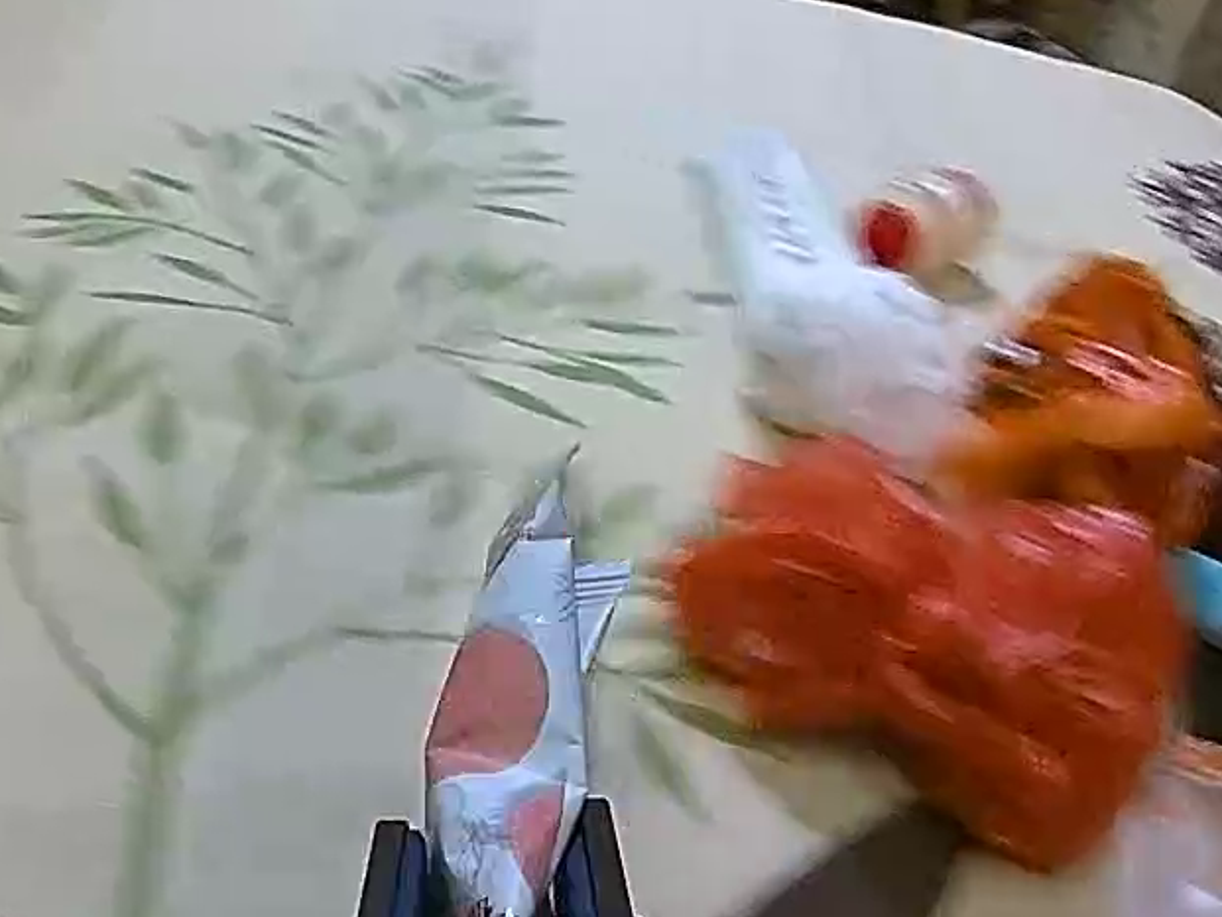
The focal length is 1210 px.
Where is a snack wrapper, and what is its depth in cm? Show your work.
Pixel: (510, 750)
Edge pixels: (437, 708), (586, 737)
Apparent span = sqrt((586 - 437)**2 + (737 - 708)**2) = 152 px
True span ~ 1.6 cm
Depth = focal length * true span / apparent span = 1210 * 1.6 / 152 = 12.7 cm
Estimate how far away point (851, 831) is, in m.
0.18
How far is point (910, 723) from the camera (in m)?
0.17
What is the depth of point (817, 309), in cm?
22.5
